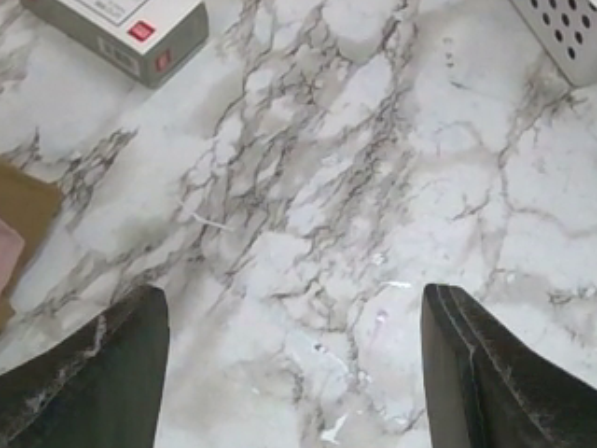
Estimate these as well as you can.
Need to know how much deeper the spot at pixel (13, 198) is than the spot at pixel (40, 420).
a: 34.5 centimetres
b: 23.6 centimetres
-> a
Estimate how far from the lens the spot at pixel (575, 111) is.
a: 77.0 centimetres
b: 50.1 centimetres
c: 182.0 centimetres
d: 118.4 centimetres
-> b
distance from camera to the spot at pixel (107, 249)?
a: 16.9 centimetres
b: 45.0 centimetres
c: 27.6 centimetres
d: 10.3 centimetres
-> b
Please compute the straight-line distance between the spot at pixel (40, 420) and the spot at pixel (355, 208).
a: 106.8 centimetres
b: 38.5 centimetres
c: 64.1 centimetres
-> b
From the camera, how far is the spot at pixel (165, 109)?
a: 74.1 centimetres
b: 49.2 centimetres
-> b
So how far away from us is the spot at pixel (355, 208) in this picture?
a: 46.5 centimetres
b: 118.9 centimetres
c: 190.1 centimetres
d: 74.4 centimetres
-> a
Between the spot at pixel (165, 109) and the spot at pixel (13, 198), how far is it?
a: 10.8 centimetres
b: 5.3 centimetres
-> a
